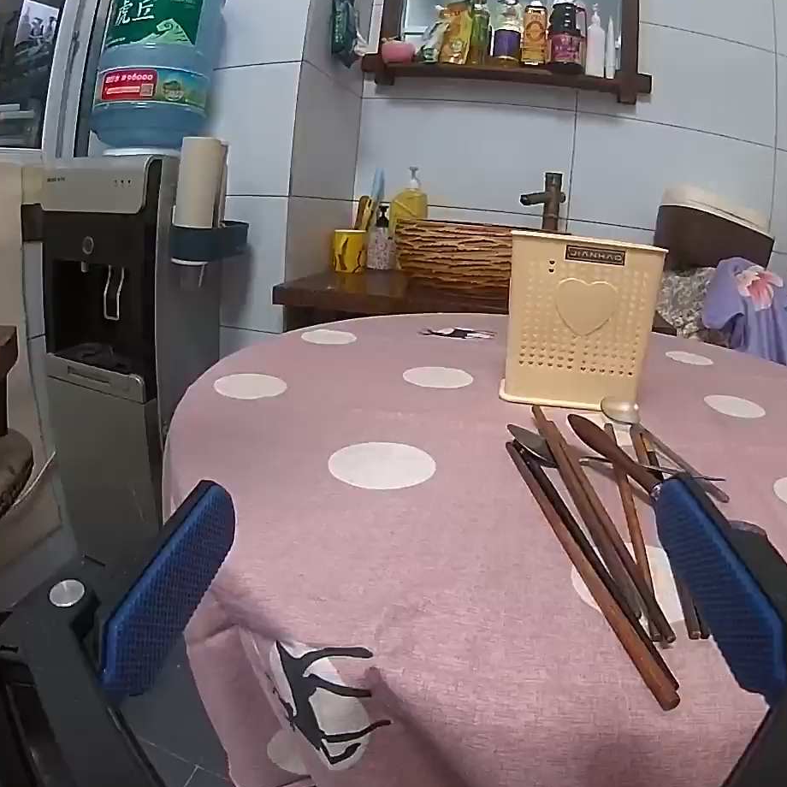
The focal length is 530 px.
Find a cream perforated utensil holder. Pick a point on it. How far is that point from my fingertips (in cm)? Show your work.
Where the fingertips would meet: at (444, 468), depth ≈ 13.1 cm
Cream perforated utensil holder: at (583, 299), depth ≈ 44.7 cm
Ahead = object depth - fingertip depth = 44.7 - 13.1 = 31.6 cm
Right of the fingertips ≈ 12.1 cm
Down from the fingertips ≈ -6.3 cm
Total distance = √(ahead² + right² + down²) = √(31.6² + 12.1² + (-6.3)²) = 34.4 cm
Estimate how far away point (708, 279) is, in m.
1.028
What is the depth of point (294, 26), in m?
0.956
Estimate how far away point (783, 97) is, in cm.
116.2
